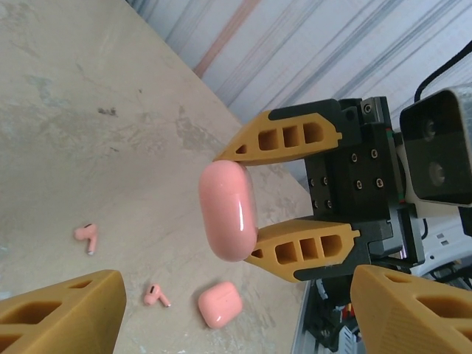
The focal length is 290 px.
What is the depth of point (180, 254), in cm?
37.4
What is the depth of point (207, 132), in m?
0.584
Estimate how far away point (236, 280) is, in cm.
40.8
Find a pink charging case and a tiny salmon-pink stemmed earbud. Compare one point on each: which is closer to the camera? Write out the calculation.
Pink charging case: at (220, 304), depth ≈ 34.6 cm
Tiny salmon-pink stemmed earbud: at (89, 231), depth ≈ 30.8 cm
Compare the depths: 30.8 < 34.6
Closer to the camera: tiny salmon-pink stemmed earbud
